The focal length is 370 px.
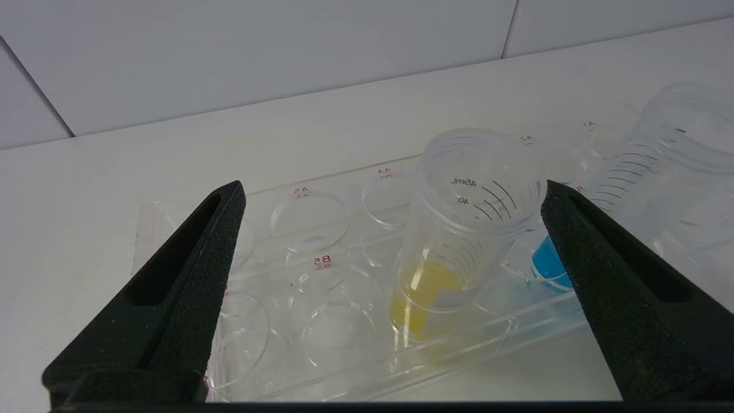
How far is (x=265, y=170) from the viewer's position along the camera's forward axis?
0.27 metres

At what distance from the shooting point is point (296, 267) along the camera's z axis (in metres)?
0.21

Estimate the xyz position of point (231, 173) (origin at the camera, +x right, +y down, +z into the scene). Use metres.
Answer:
(-0.095, -0.022, 0.266)

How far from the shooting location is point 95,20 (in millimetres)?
246

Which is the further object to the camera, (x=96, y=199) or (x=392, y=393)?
(x=96, y=199)

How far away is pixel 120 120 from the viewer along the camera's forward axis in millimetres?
296

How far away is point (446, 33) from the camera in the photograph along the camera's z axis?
33.0 cm

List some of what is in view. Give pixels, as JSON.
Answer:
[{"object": "clear tube rack", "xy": [321, 276]}]

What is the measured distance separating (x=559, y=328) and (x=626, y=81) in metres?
0.27

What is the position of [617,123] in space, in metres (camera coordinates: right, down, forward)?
(0.207, -0.065, 0.299)

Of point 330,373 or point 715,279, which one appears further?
point 715,279

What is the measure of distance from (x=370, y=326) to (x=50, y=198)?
240 mm

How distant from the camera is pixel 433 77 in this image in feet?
1.13

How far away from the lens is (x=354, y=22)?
299 millimetres

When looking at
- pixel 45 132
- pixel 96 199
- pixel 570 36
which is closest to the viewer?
pixel 96 199

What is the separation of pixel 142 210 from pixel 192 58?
122 millimetres

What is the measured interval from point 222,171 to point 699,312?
26.2 cm

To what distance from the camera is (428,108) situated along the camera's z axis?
313mm
